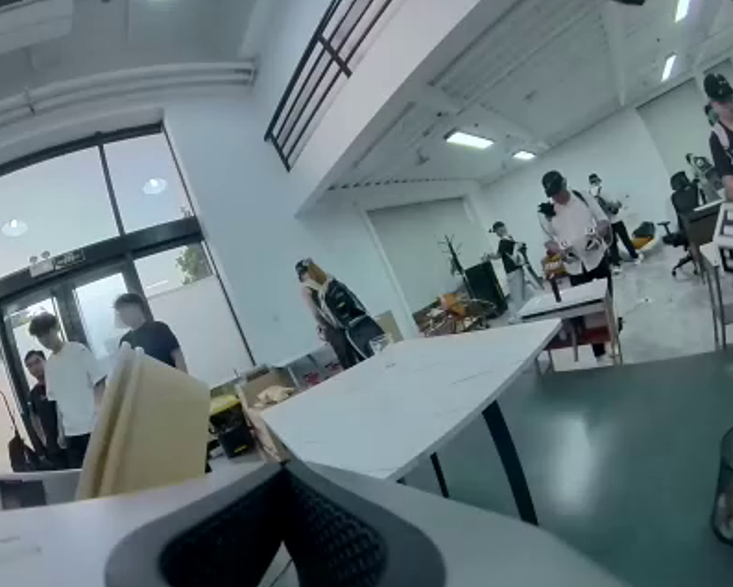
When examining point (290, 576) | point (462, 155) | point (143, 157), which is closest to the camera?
point (290, 576)

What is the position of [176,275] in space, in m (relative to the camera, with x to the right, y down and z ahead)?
(-2.223, -0.272, 2.820)

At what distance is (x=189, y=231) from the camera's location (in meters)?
2.990

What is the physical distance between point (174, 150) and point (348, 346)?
11.456 feet

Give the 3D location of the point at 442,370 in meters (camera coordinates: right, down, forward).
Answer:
(0.201, 0.193, 0.722)

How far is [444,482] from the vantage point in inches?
41.66

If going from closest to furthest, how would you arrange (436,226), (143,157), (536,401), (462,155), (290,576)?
1. (290,576)
2. (536,401)
3. (143,157)
4. (462,155)
5. (436,226)

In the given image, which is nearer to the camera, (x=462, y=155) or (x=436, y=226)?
(x=462, y=155)

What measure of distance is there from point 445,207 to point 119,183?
5770 mm

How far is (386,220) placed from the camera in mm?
4856

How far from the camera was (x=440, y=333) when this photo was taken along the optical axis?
456.5cm

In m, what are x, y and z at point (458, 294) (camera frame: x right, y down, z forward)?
(1.678, -0.002, 5.204)

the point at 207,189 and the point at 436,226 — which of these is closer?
the point at 207,189

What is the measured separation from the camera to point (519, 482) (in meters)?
0.690

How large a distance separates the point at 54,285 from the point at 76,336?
69.9cm

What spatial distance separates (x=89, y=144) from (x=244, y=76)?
2.522 m

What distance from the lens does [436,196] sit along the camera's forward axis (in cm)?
565.9

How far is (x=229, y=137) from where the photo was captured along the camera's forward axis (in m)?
3.497

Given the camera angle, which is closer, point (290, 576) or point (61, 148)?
point (290, 576)

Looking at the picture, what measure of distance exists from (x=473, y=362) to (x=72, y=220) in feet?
13.682

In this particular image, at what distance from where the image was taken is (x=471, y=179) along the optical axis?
627.0cm

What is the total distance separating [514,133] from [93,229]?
21.112 ft

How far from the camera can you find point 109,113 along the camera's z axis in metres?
2.361
